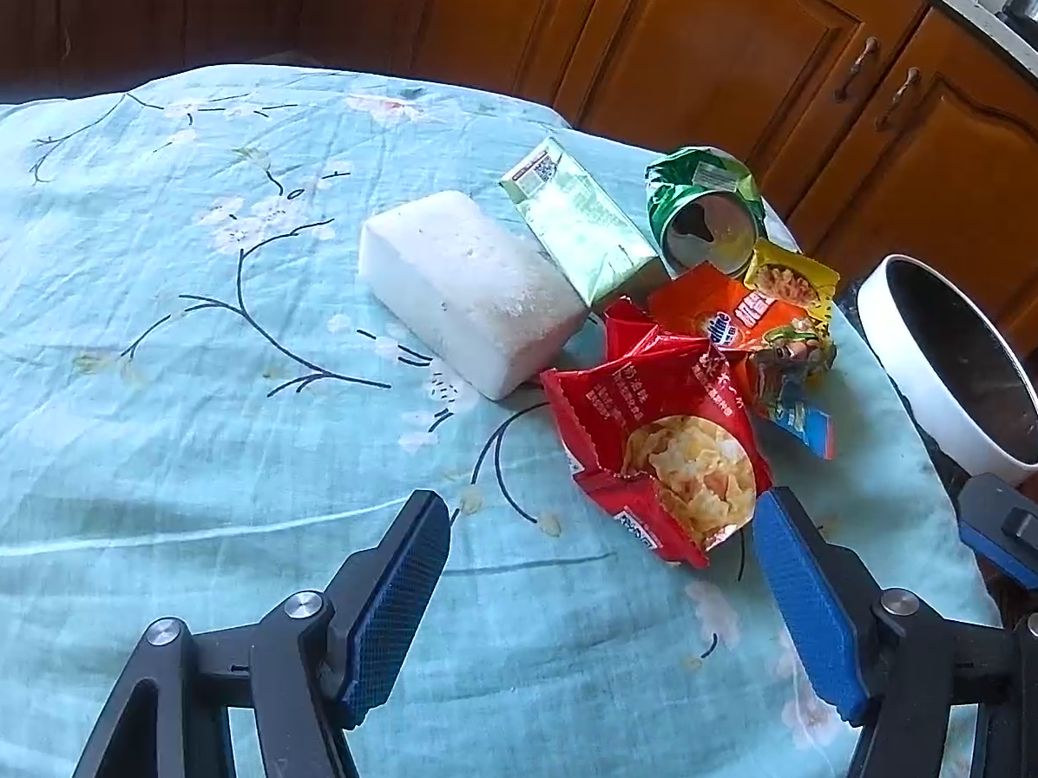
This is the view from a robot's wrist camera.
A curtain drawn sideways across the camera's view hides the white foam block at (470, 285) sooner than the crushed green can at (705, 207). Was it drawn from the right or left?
left

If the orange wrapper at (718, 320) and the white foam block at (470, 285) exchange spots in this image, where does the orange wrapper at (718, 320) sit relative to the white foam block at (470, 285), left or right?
left

